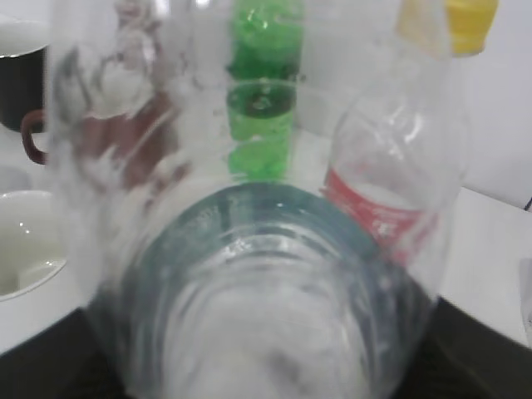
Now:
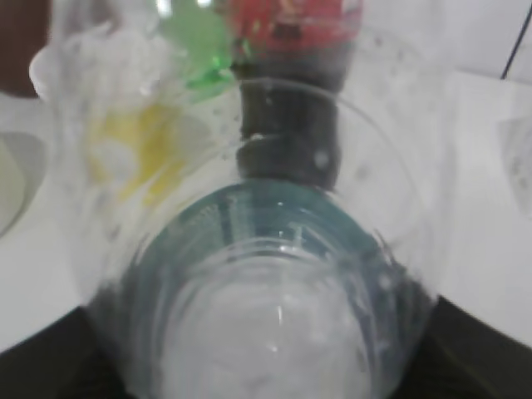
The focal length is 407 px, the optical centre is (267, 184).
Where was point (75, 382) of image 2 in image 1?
on the gripper
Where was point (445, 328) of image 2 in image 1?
on the gripper
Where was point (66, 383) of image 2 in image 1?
on the gripper
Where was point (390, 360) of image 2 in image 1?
on the gripper
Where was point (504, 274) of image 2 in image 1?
out of view
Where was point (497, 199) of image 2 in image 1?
hidden
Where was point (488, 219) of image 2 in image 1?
hidden
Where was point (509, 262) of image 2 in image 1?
out of view
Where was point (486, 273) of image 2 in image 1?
out of view
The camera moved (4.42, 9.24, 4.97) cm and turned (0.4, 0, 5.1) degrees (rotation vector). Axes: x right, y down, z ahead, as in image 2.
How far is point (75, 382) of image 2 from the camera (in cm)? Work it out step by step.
Same point in image 1: it moves with the camera, so can't triangulate
Depth by eye ≈ 5.8 cm
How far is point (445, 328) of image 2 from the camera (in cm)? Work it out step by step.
Same point in image 1: it moves with the camera, so can't triangulate
Depth by eye ≈ 7.4 cm
